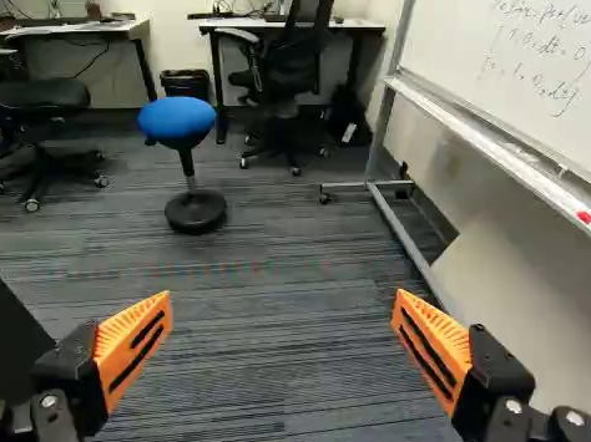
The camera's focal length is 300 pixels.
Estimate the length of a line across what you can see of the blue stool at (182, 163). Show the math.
Physical size ≈ 60.3 cm
Edges: (174, 97), (191, 232)
Size in the image = √((191 - 174)² + (232 - 97)²) = 136 px
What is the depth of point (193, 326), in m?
1.11
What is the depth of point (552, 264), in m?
0.81
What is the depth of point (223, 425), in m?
0.86
